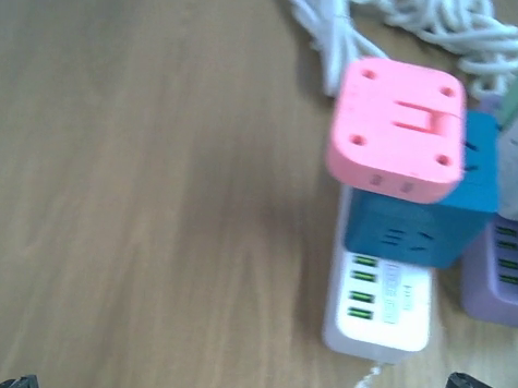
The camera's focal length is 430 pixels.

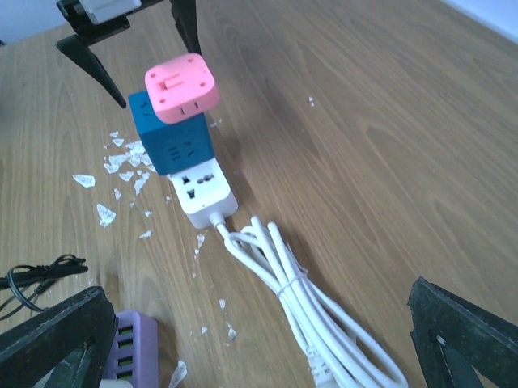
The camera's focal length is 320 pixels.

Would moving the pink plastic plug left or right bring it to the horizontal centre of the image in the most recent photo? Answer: right
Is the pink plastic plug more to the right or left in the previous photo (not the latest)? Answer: right
